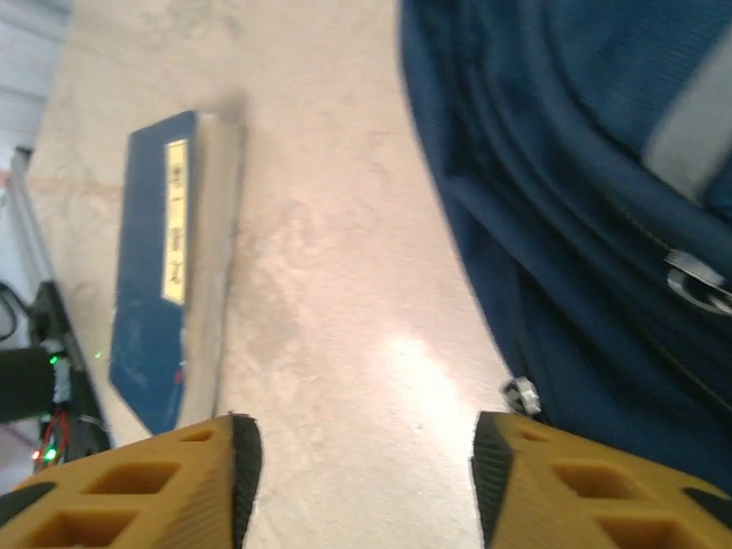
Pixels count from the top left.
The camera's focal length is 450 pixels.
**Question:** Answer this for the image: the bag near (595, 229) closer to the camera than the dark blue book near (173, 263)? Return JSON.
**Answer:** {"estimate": true}

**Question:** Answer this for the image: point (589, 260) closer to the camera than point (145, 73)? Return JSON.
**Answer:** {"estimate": true}

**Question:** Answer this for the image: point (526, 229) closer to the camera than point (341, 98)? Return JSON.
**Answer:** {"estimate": true}

